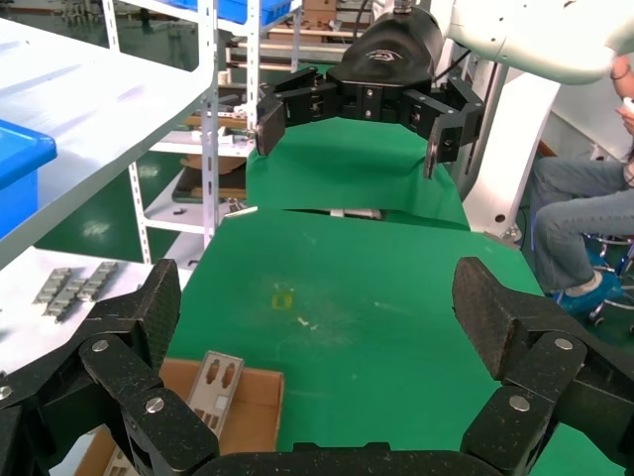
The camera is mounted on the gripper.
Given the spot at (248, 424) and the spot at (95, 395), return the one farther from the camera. the spot at (248, 424)
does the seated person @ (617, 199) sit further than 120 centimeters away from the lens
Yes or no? yes
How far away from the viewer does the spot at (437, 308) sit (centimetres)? 72.0 centimeters
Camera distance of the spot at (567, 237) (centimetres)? 175.7 centimeters
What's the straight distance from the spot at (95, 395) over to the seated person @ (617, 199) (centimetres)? 203.5 centimeters
